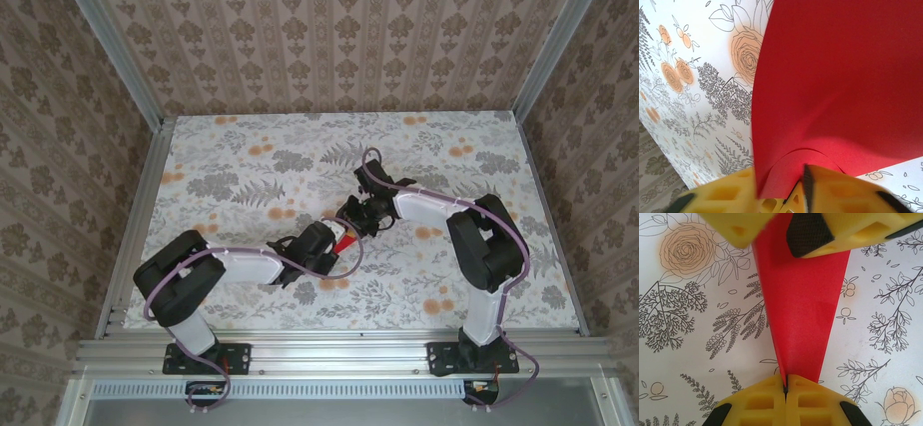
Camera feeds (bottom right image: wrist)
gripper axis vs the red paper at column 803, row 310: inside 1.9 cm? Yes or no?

No

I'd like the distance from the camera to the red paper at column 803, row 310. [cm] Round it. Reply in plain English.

About 10 cm from the camera.

